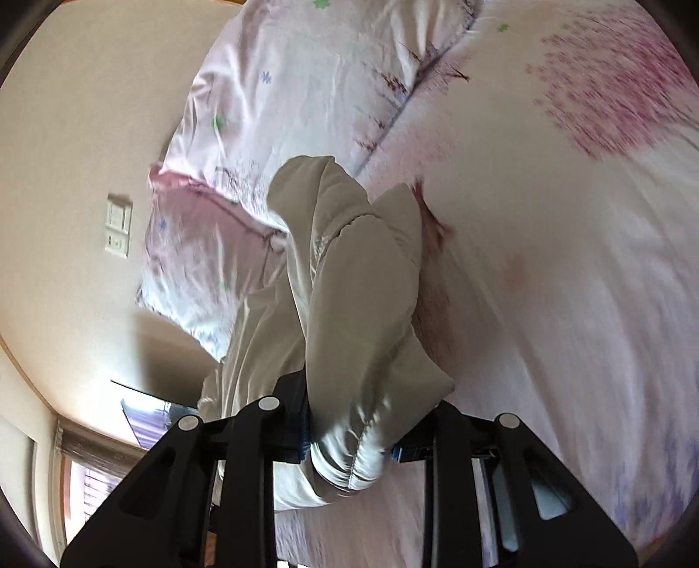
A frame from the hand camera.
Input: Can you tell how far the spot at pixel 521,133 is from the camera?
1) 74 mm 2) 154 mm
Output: 2)
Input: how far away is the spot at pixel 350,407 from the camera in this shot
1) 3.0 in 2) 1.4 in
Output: 1)
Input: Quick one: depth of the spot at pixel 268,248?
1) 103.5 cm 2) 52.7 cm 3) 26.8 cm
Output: 2)
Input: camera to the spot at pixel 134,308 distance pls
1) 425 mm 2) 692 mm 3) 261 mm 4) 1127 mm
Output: 2)
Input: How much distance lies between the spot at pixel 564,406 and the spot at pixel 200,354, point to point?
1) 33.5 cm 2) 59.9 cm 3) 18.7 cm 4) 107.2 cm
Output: 4)
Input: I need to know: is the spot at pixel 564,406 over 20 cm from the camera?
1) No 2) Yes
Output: 1)
